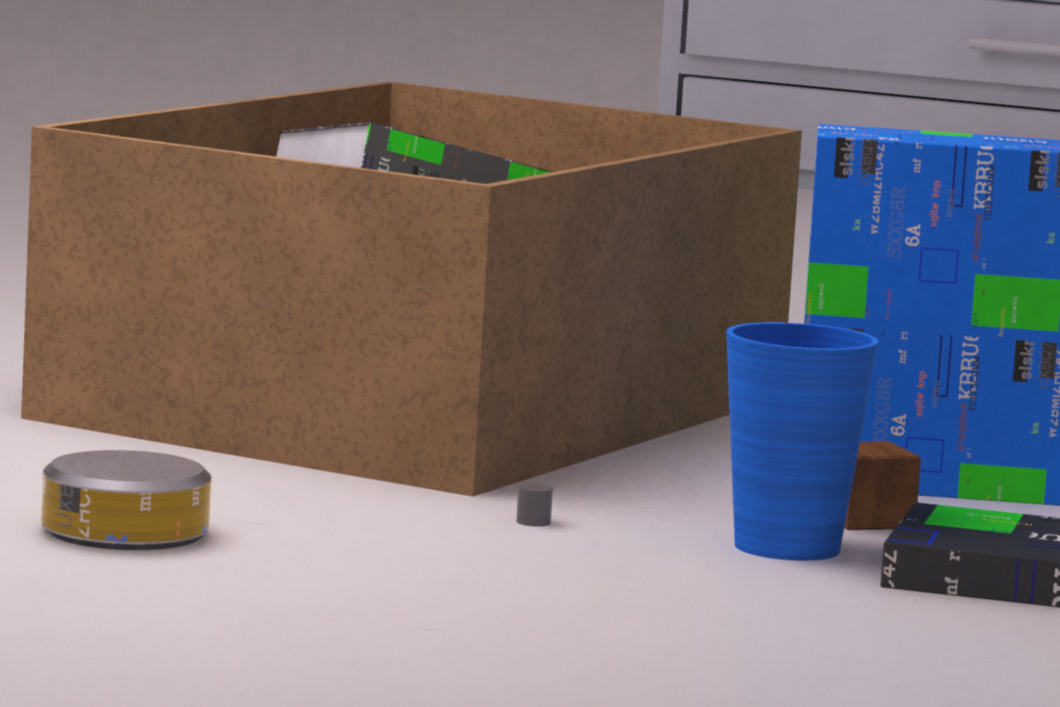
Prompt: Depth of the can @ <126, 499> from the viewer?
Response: 196 cm.

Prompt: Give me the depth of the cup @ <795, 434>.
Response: 201 cm.

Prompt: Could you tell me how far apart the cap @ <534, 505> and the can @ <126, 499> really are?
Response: 23 cm.

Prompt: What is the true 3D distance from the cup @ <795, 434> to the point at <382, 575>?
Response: 23 cm.

